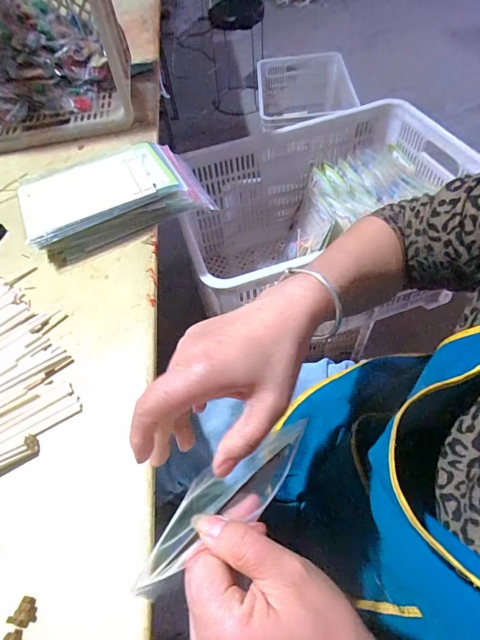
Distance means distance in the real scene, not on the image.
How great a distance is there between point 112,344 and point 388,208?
1.112ft

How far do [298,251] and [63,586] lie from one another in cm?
81.3

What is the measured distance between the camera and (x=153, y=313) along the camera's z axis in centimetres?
45.5

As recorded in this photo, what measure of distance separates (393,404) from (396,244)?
0.176 metres

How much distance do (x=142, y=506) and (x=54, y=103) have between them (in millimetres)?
786

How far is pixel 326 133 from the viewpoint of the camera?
0.916 m

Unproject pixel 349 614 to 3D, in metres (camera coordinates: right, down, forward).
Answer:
(0.060, 0.161, 0.200)

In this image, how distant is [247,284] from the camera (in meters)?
0.606

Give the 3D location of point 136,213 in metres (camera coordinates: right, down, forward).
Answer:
(-0.147, -0.151, 0.518)

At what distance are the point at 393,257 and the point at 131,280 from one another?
0.321 meters

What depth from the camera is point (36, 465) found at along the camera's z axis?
0.360 metres

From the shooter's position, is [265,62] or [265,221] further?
[265,62]

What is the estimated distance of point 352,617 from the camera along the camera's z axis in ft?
0.655

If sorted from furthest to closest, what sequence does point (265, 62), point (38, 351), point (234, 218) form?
point (265, 62)
point (234, 218)
point (38, 351)

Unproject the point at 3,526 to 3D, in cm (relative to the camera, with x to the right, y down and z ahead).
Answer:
(-21.5, 18.8, 33.2)

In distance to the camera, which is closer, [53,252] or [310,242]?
[53,252]

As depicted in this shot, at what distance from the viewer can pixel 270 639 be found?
17.7 cm

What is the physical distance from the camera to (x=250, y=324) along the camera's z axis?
0.819 feet

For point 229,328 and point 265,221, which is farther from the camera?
point 265,221

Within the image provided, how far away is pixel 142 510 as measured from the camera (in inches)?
12.78

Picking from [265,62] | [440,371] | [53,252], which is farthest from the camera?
[265,62]

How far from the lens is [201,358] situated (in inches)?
8.99
